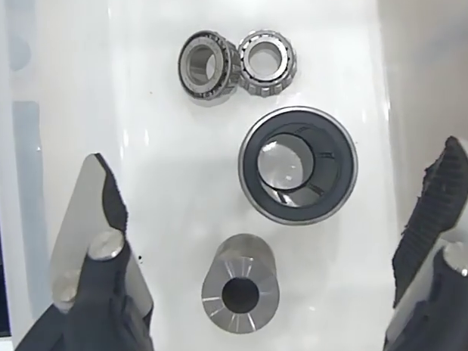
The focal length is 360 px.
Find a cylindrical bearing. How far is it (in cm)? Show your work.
Location: (207, 60)
Opposite edges: (209, 31), (209, 101)
Size in pixels = 101 - 31 = 70 px
Physical size ~ 3.8 cm
Distance = focal length * physical size / size in pixels = 360 * 3.8 / 70 = 19.5 cm
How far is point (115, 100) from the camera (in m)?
0.22
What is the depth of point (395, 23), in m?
0.21
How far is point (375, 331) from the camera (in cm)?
21.9
